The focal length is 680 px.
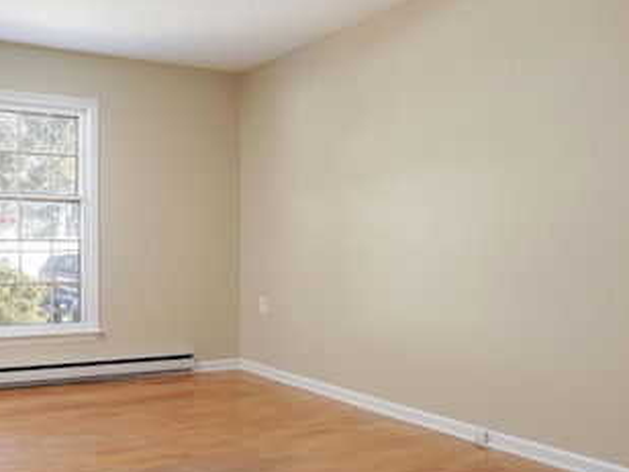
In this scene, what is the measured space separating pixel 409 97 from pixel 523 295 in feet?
4.46

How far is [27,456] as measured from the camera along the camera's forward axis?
298 cm

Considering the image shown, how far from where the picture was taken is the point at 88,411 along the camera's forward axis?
3.89 metres

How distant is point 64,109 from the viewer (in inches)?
189

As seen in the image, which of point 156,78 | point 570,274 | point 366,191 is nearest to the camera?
point 570,274

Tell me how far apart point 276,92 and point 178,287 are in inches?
66.3

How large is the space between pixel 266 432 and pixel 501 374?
1.24 metres

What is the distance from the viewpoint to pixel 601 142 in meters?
3.22

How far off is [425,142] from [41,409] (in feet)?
9.11

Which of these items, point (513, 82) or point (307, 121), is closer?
point (513, 82)

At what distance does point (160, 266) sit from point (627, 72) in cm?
335

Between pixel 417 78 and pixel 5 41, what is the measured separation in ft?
9.12

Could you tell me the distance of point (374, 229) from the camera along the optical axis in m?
4.35

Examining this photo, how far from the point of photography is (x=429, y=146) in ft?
13.2

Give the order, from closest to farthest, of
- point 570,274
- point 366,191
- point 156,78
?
point 570,274
point 366,191
point 156,78

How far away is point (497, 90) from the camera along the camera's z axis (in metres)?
3.68

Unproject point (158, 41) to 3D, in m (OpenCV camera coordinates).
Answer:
(-1.10, -1.36, 4.69)

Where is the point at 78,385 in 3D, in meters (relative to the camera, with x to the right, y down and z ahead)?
(-1.70, 1.08, 4.63)

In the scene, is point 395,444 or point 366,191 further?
point 366,191

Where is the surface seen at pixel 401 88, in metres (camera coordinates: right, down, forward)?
(0.49, -0.86, 4.21)

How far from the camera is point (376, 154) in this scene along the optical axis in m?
4.36

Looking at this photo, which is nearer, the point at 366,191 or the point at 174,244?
the point at 366,191

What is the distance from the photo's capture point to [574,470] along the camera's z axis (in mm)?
3241
